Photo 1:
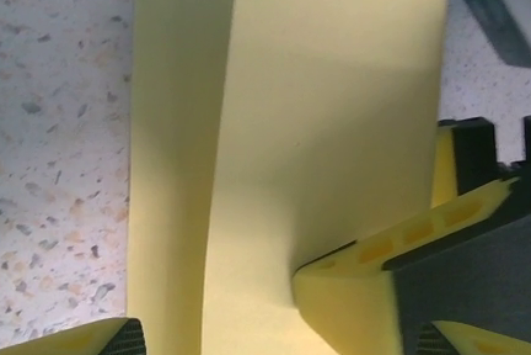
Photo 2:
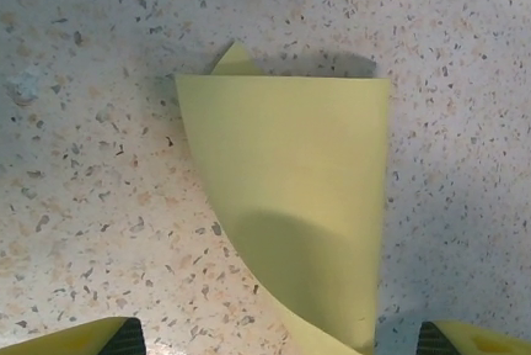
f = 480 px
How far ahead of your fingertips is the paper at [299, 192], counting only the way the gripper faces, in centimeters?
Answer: 8.2 cm
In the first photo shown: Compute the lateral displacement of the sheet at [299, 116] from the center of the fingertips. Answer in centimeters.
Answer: right 0.5 cm
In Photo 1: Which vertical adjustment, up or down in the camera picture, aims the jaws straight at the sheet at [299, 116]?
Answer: up
